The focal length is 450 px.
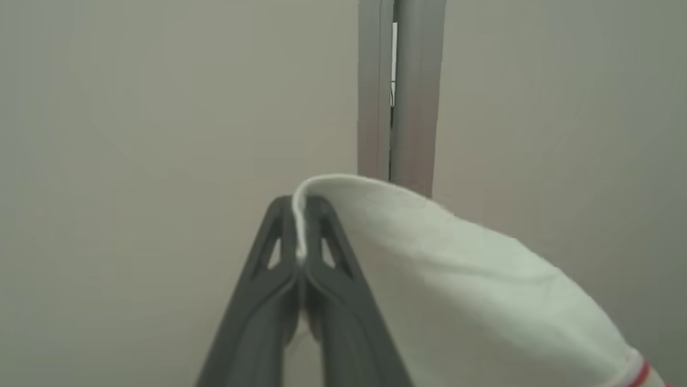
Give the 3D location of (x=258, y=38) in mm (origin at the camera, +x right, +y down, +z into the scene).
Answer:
(-64, -116, 329)

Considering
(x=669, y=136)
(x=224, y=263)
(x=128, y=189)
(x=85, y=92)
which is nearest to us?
(x=85, y=92)

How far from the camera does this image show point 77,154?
0.325 meters

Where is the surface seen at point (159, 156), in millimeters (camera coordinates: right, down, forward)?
(-144, -28, 342)

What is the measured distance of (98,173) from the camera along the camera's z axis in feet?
1.098

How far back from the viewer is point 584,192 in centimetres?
47.3

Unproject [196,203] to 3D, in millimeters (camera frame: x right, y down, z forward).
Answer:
(-120, 9, 365)

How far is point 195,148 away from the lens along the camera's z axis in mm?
348

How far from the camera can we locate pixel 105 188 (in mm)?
341

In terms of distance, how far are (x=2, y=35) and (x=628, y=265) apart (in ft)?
2.050

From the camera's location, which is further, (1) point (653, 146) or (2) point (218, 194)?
(1) point (653, 146)

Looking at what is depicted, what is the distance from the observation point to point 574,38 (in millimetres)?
407

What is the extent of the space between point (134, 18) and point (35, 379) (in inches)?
12.70

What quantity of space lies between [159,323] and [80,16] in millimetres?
260

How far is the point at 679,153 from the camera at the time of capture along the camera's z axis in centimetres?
48.3

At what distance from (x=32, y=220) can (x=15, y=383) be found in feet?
0.523

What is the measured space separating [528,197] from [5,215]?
1.504 ft

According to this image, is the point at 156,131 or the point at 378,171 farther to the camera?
the point at 378,171

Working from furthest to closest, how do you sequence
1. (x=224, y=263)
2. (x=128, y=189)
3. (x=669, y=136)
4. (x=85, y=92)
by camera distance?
(x=669, y=136) > (x=224, y=263) > (x=128, y=189) > (x=85, y=92)

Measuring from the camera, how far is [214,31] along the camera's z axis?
31.8 cm

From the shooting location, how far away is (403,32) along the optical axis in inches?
14.59

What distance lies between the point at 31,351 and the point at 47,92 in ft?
0.742

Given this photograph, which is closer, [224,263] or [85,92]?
[85,92]
